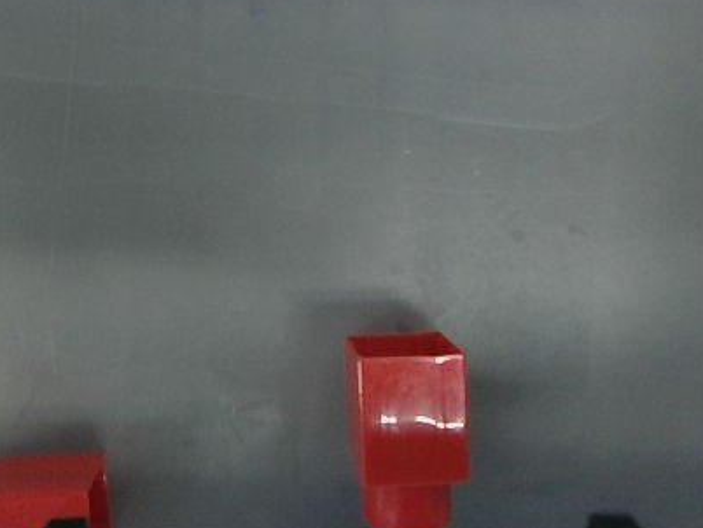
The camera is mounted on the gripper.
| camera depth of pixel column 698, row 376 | 28 cm |
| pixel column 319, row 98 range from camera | 26 cm |
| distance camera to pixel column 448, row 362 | 23 cm |
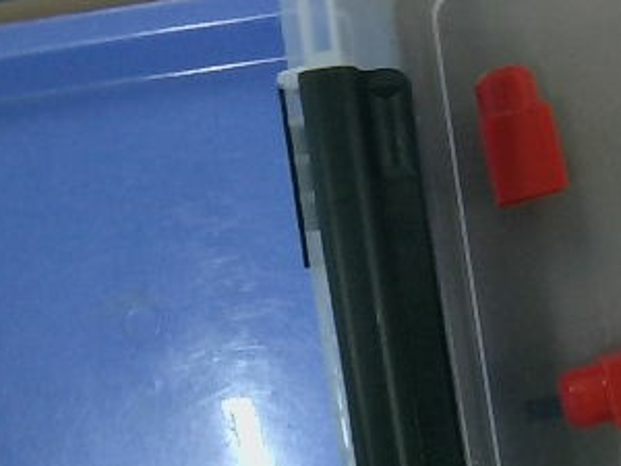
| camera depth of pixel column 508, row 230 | 44 cm |
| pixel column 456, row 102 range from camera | 44 cm |
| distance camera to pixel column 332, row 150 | 28 cm |
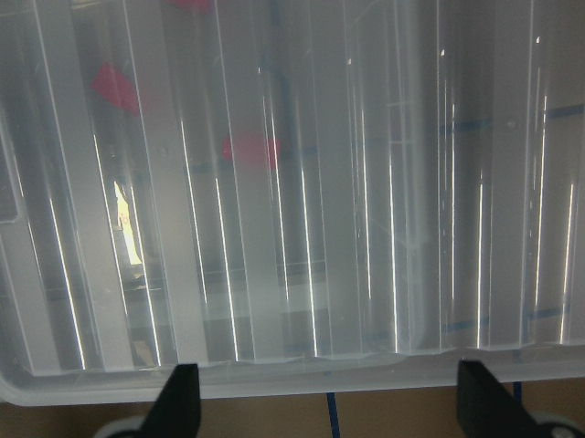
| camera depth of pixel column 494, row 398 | 12 cm |
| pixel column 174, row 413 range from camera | 12 cm |
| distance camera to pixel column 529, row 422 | 11 cm |
